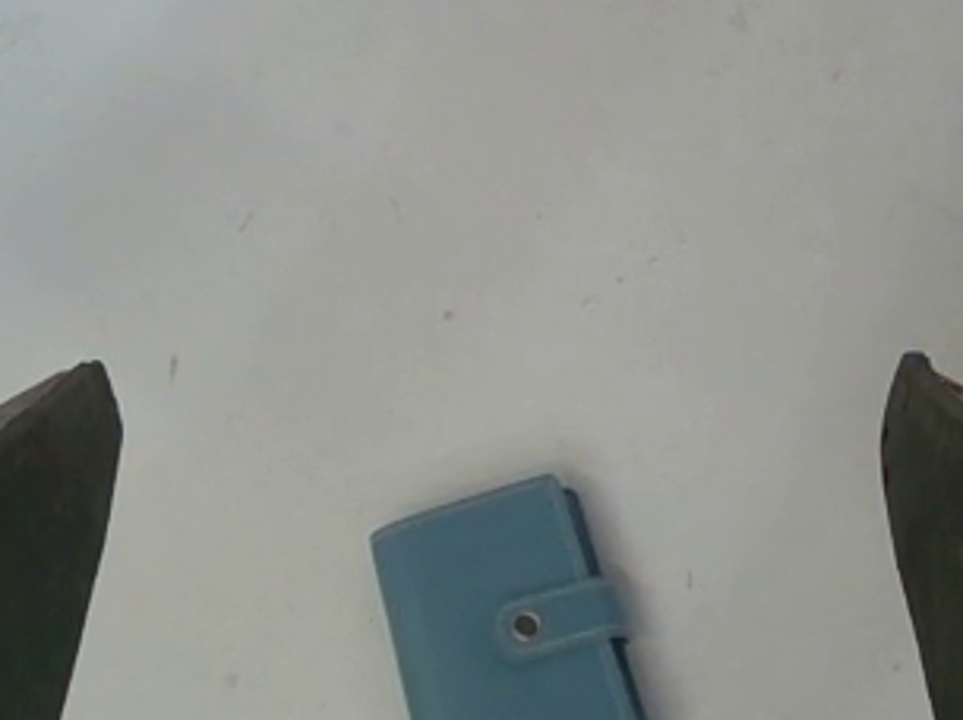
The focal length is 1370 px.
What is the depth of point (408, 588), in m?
0.477
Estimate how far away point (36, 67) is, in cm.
65.9
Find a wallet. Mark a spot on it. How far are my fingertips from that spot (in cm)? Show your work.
Where the fingertips would meet: pixel (495, 395), depth ≈ 14.9 cm
Wallet: pixel (503, 601), depth ≈ 46.7 cm
Ahead = object depth − fingertip depth = 46.7 − 14.9 = 31.8 cm
Right of the fingertips ≈ -0.1 cm
Down from the fingertips ≈ 10.7 cm
Straight-line distance = √(ahead² + right² + down²) = √(31.8² + (-0.1)² + 10.7²) = 33.6 cm
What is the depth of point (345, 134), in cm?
60.8
